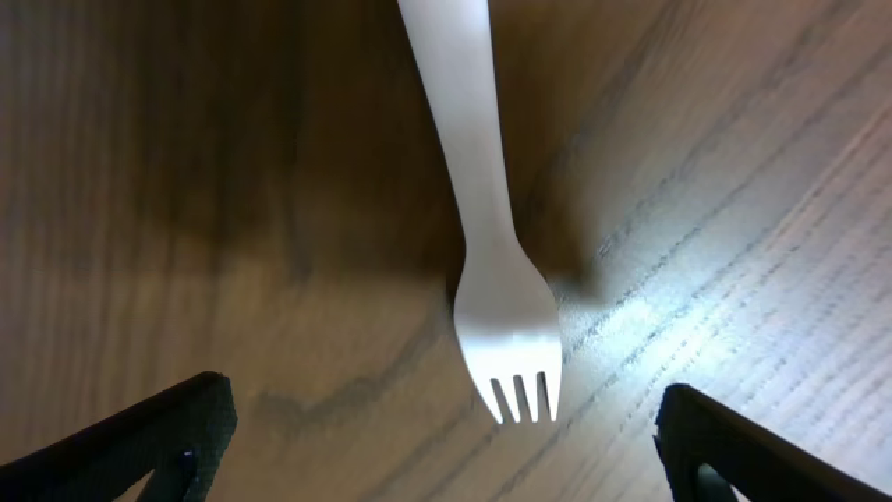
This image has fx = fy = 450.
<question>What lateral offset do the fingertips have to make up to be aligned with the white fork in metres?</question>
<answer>right 0.016 m</answer>
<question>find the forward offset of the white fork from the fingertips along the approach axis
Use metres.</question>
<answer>about 0.023 m</answer>
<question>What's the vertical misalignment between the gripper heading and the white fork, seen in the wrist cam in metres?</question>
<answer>up 0.012 m</answer>
